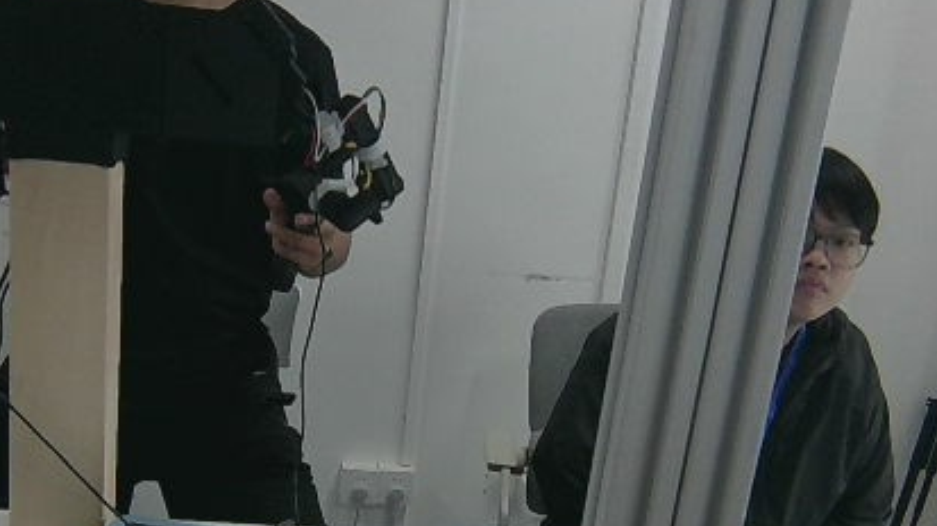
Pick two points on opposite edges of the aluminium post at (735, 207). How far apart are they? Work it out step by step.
Actual size: about 6.6 cm
Endpoints: (639, 188), (806, 222)
Size in pixels = sqrt((806 - 639)^2 + (222 - 188)^2) = 170 px
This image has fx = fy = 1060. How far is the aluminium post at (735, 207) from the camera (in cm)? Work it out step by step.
Distance from the camera = focal length * actual size / size in pixels = 1060 * 6.6 / 170 = 41.2 cm
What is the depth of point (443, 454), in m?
2.334
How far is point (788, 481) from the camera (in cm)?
157.2
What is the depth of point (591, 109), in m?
2.143
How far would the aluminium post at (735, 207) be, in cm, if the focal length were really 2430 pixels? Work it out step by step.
Distance from the camera = focal length * actual size / size in pixels = 2430 * 6.6 / 170 = 94.3 cm
